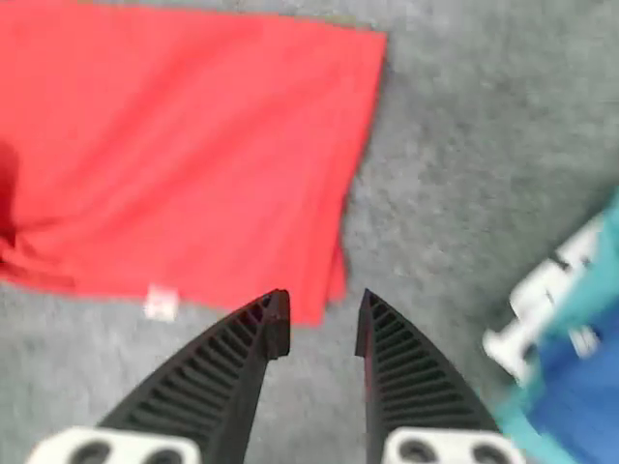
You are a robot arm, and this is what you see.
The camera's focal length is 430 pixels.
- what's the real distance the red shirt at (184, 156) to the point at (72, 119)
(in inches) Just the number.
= 2.3
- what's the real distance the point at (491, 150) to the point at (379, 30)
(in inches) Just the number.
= 3.4
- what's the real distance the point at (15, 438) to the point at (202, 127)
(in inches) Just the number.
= 8.2
